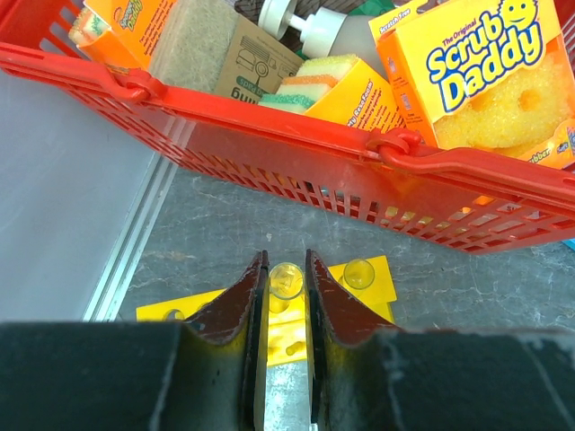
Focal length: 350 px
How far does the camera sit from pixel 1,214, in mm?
about 331 millimeters

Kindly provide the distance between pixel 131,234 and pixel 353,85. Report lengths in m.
about 0.369 meters

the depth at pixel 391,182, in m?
about 0.239 meters

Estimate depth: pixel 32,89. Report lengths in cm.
about 32.8 centimeters

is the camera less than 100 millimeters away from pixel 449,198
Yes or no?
no

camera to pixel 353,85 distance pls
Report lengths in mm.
about 246 millimeters

